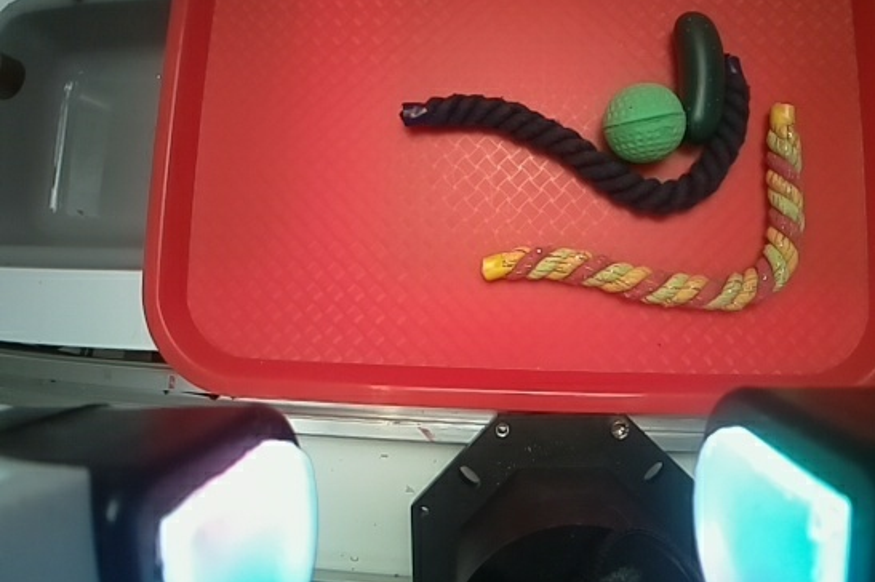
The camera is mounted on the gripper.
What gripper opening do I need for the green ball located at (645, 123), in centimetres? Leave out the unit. 4.1
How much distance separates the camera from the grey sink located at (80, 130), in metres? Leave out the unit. 0.326
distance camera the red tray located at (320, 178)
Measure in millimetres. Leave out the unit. 300
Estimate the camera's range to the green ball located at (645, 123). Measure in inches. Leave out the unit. 10.1
